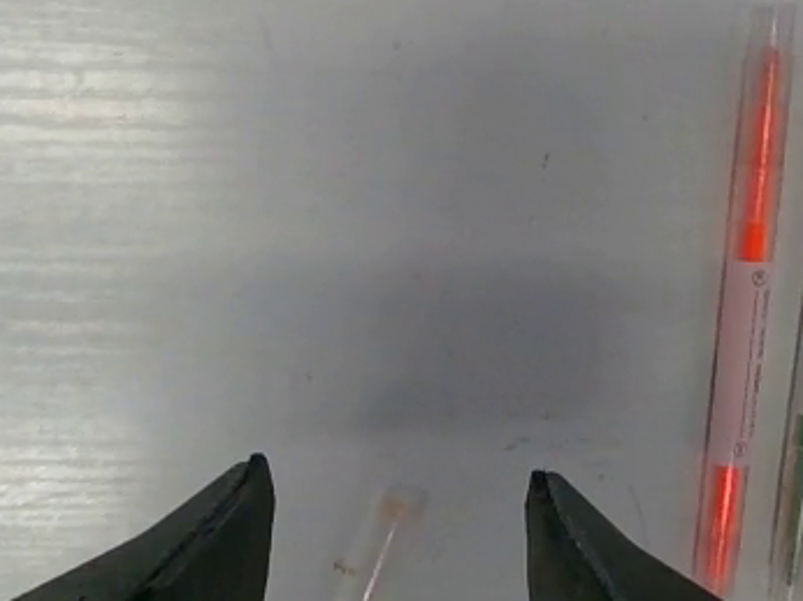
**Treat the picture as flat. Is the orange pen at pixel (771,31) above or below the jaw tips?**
above

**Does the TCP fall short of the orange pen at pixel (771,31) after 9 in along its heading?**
no

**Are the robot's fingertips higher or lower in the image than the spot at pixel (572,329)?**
lower

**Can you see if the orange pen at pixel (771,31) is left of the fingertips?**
no

